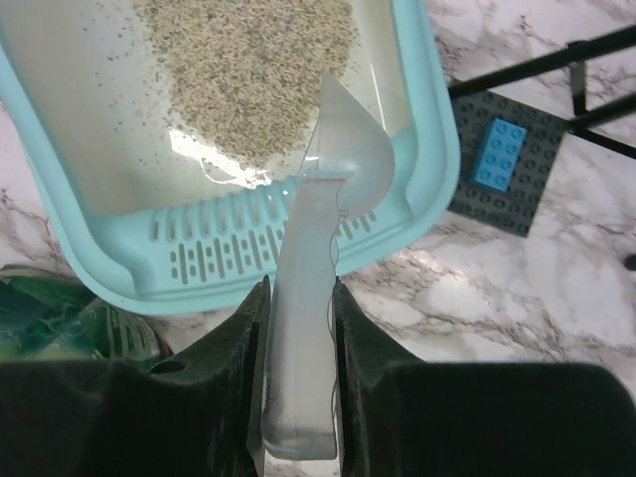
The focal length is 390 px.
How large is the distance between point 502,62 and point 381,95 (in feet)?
0.444

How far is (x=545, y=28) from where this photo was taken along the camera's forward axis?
401mm

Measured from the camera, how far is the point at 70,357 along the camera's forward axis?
0.265 metres

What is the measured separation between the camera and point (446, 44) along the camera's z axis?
1.311 feet

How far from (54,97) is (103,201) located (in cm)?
9.4

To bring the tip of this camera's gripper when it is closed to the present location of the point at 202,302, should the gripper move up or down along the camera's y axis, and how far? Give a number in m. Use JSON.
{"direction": "down", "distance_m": 0.030}

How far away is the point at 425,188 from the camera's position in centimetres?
28.7

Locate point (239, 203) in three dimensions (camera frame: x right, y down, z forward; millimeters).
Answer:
(-63, -29, 306)

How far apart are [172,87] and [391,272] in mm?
292

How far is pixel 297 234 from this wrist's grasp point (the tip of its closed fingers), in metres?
0.023

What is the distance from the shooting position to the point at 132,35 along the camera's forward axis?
0.389m

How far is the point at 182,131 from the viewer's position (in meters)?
0.394

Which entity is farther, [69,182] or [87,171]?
[87,171]

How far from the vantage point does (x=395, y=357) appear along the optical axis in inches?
3.15

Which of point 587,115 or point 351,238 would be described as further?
point 587,115

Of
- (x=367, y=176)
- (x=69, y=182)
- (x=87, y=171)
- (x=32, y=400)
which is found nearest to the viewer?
(x=32, y=400)

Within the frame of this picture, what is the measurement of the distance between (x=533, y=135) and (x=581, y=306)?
0.621 ft

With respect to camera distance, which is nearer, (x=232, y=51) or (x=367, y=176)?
(x=367, y=176)

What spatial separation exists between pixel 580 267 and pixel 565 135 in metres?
0.141

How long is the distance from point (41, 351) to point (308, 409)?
243mm

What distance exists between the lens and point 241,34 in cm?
36.5

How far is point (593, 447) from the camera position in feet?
0.097

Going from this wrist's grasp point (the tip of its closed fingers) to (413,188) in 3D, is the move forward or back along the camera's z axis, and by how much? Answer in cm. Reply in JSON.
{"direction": "forward", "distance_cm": 13.6}

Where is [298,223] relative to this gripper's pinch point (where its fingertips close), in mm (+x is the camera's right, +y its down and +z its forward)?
(-3, -27, 12)

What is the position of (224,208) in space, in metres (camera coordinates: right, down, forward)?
(-0.075, -0.025, 0.305)

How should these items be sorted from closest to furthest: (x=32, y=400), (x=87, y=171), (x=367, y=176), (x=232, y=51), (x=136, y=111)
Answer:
(x=32, y=400) < (x=367, y=176) < (x=87, y=171) < (x=232, y=51) < (x=136, y=111)

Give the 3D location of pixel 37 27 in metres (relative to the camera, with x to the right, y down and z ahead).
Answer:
(-0.246, -0.185, 0.336)
